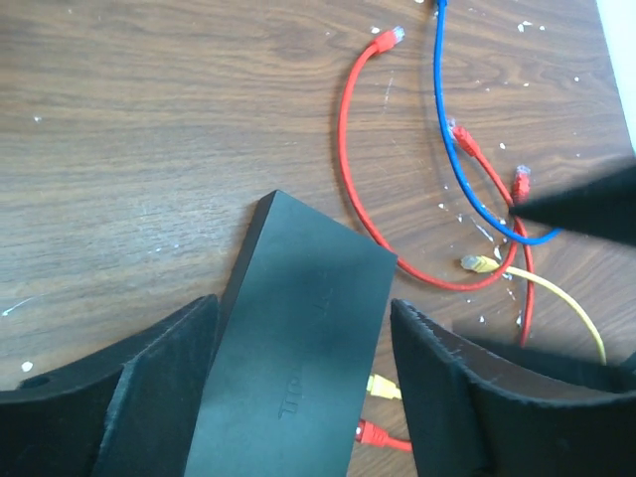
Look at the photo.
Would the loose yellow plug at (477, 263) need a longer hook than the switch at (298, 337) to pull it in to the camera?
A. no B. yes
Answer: B.
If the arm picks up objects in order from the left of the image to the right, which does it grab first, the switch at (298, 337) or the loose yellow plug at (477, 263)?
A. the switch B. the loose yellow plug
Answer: A.
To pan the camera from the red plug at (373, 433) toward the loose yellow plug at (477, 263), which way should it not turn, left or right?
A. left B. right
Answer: A.
